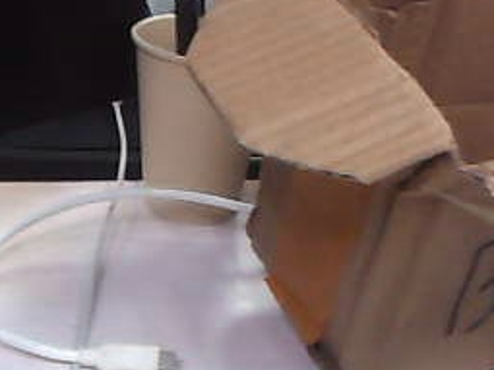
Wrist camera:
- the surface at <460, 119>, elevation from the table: 0.085 meters.
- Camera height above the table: 0.224 meters.
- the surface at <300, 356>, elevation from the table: 0.000 meters.
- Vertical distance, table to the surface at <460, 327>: 0.035 meters.
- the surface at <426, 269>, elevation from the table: 0.070 meters.
